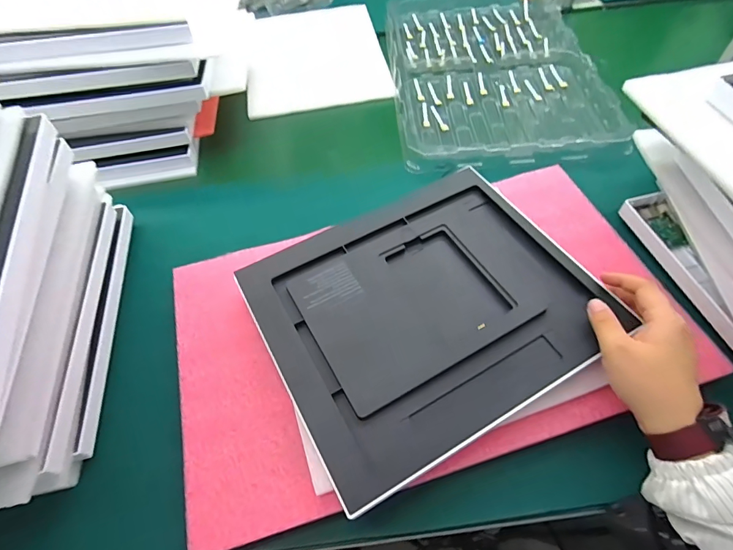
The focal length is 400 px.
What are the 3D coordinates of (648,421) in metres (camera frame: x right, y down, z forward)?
(0.215, 0.113, 0.310)

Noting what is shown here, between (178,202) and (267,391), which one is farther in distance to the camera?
(178,202)

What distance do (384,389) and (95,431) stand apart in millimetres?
279

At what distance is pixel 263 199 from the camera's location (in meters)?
0.710

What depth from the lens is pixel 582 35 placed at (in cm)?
85.4

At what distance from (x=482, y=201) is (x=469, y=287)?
117 mm

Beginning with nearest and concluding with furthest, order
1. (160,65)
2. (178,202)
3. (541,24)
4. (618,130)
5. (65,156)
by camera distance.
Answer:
(65,156), (160,65), (618,130), (178,202), (541,24)

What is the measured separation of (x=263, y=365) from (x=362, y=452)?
13.4cm

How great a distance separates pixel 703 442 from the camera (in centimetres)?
28.6

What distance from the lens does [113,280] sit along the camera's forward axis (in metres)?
0.460

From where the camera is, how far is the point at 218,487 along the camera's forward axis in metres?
0.334

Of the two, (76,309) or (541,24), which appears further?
(541,24)

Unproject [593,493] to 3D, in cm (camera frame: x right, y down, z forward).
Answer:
(18.7, 18.0, 33.1)

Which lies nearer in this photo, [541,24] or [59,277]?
[59,277]

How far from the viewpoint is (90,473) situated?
367mm

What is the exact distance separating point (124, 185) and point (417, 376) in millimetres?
439

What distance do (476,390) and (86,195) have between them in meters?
0.453

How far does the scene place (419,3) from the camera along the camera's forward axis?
2.700 feet

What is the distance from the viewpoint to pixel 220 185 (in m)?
0.663

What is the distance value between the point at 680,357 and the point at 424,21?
75.1cm

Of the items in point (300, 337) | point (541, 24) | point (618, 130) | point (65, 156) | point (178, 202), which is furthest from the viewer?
point (541, 24)

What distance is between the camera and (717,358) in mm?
374

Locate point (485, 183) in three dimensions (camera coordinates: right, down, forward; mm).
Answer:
(136, -104, 469)
